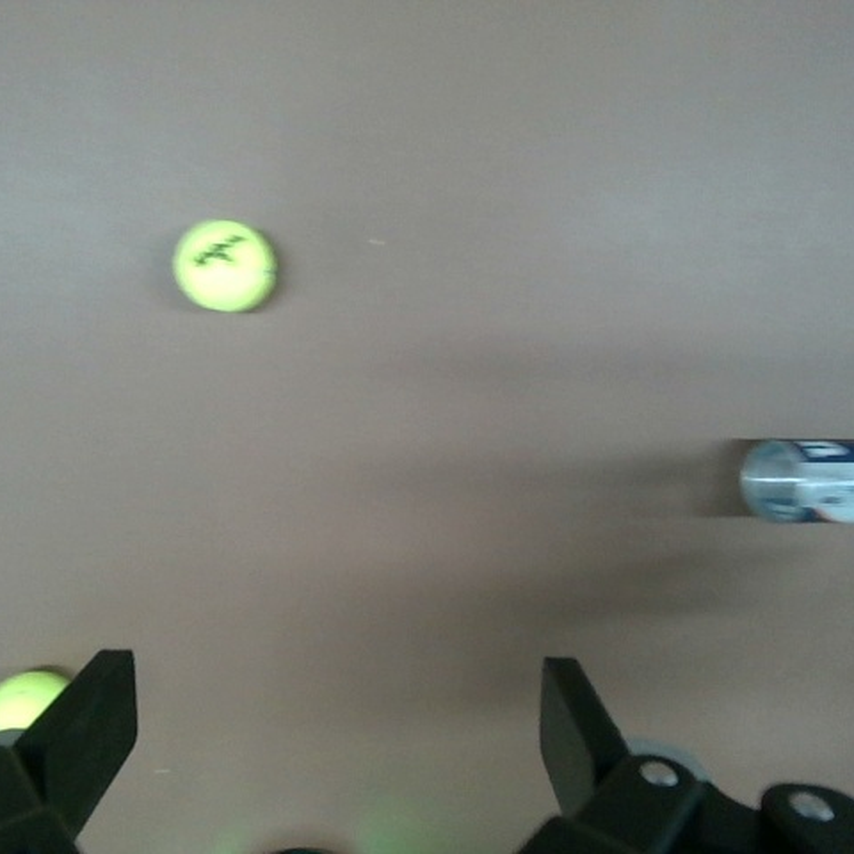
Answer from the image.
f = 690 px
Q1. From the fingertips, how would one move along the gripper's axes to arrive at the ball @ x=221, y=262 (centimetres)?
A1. left 10.8 cm, up 15.7 cm and forward 35.1 cm

